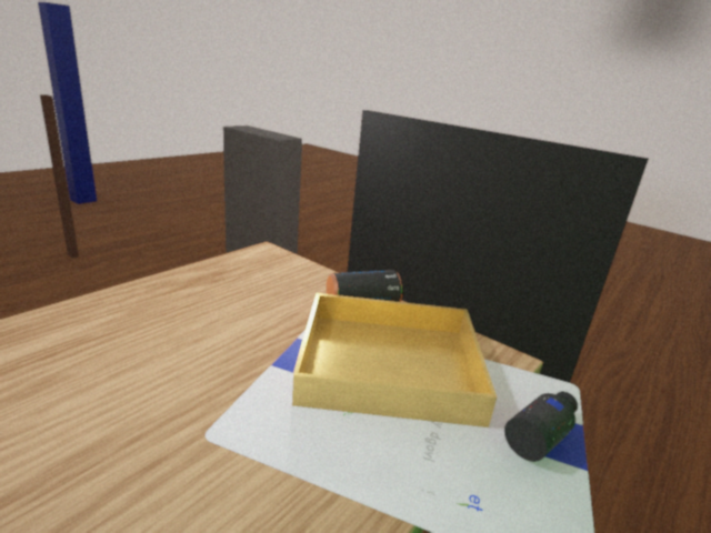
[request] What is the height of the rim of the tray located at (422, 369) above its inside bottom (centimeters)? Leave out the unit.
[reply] 4.2
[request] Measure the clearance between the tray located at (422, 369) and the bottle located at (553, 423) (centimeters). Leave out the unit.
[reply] 2.2
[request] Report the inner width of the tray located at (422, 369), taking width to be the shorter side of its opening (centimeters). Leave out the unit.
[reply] 20.4
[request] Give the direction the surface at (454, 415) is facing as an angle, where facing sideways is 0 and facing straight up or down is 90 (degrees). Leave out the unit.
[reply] 0
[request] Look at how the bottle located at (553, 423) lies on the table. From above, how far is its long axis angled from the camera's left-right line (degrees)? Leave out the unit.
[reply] 42
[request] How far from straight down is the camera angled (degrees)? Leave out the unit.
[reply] 66
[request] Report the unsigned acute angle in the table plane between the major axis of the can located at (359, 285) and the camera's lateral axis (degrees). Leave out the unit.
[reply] 18
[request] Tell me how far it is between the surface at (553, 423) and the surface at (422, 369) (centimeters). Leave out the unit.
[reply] 19.0
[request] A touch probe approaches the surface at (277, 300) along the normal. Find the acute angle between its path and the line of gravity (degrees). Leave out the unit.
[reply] 0
